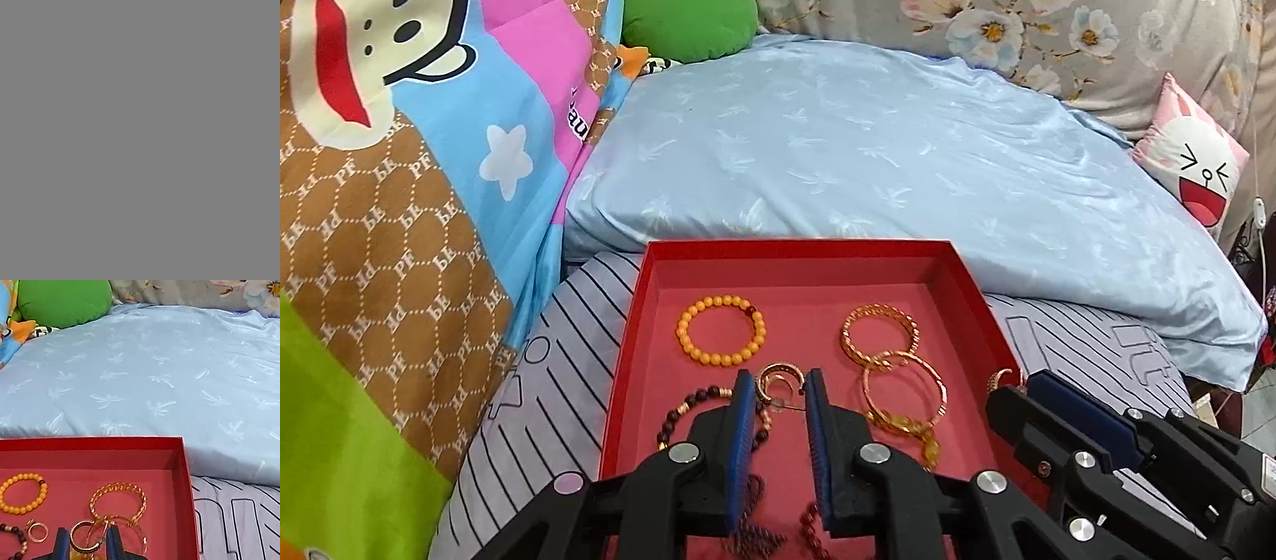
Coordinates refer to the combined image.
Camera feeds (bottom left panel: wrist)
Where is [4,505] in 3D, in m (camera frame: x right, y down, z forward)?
(-0.151, 0.093, 0.256)

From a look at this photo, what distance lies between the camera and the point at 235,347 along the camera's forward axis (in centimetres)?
61.6

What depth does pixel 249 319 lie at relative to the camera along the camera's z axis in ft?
2.675

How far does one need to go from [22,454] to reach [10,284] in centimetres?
60.7

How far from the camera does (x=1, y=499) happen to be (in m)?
0.263

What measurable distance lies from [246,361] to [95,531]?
0.475m

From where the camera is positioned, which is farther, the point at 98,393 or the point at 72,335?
the point at 72,335

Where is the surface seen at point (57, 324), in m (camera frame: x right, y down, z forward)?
(-0.255, -0.323, 0.797)

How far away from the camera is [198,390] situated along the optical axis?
16.27 inches

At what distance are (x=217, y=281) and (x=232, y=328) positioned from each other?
0.256 metres

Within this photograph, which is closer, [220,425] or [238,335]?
[220,425]

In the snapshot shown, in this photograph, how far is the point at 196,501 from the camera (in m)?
0.270

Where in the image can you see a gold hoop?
[85,536]

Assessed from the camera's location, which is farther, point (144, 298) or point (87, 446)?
point (144, 298)

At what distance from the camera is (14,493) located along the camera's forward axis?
275 mm

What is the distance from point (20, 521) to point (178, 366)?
380 millimetres

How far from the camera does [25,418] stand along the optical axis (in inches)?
13.76

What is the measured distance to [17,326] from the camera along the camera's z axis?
2.130ft
